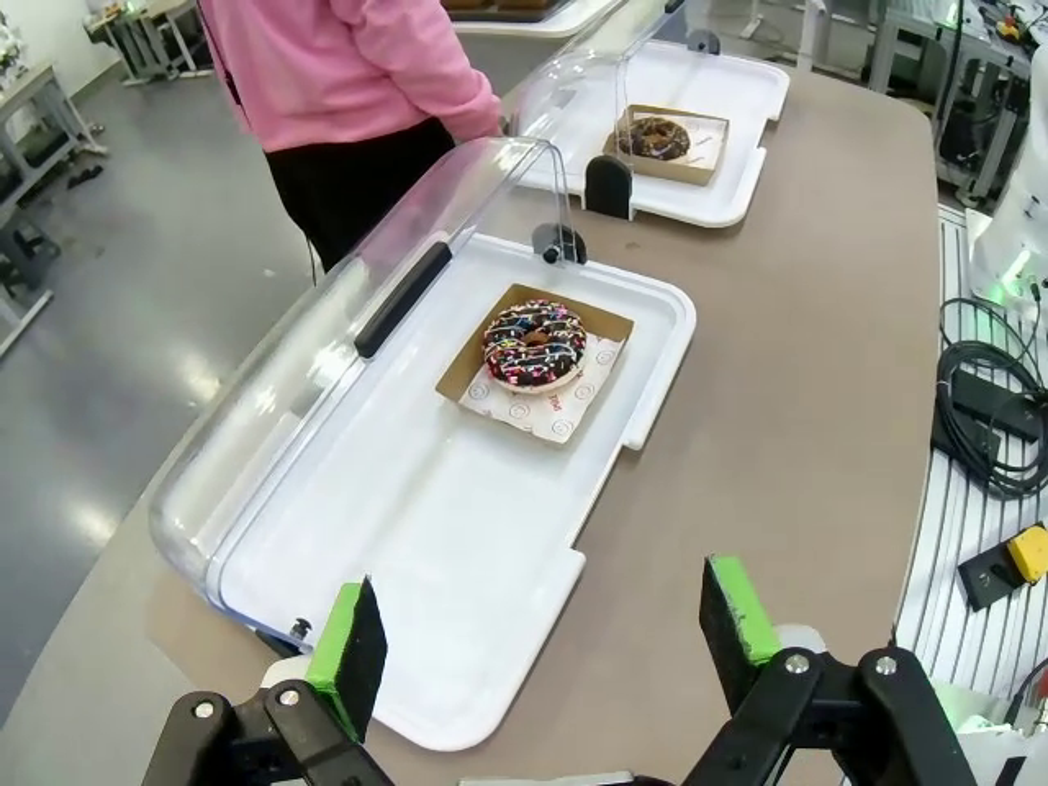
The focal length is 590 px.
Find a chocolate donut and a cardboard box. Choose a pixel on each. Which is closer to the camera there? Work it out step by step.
Chocolate donut: pixel (536, 339), depth ≈ 52.1 cm
Cardboard box: pixel (690, 171), depth ≈ 65.3 cm
Depths: 52.1 < 65.3
Closer to the camera: chocolate donut
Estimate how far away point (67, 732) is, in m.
1.162
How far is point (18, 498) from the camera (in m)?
1.668
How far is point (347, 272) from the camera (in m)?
0.400
